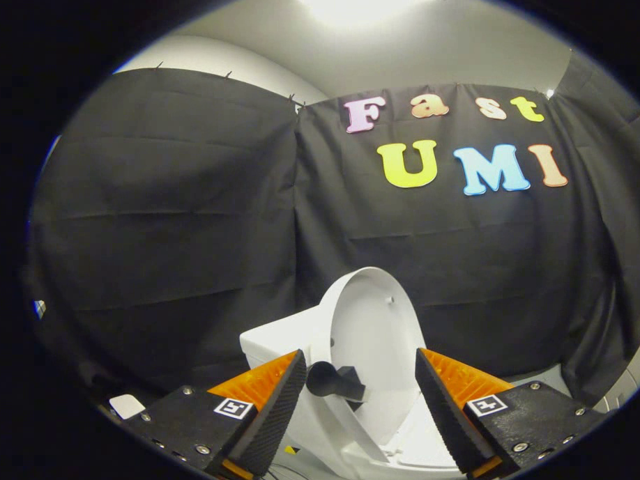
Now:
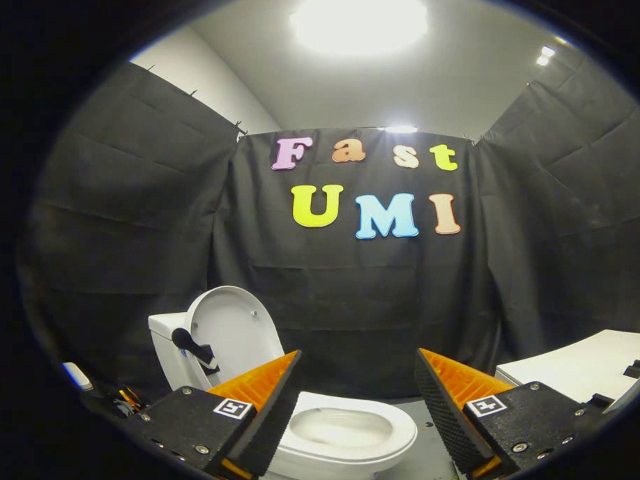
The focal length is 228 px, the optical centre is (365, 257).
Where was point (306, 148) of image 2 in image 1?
[380, 108]
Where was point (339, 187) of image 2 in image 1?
[432, 142]
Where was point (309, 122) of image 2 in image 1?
[363, 89]
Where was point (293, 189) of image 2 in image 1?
[379, 149]
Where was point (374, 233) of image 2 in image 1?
[484, 188]
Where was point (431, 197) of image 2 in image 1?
[531, 148]
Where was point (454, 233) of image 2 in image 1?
[562, 186]
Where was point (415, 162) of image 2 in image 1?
[502, 114]
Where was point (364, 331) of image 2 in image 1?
[486, 302]
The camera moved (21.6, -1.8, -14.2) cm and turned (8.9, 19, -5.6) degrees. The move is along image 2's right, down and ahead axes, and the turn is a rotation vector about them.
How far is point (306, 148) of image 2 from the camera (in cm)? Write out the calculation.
Same point in image 1: (380, 108)
Lens distortion: too large to triangulate
Estimated depth ≈ 154.4 cm
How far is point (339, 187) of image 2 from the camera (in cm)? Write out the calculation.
Same point in image 1: (432, 142)
Lens distortion: too large to triangulate
Estimated depth ≈ 145.1 cm
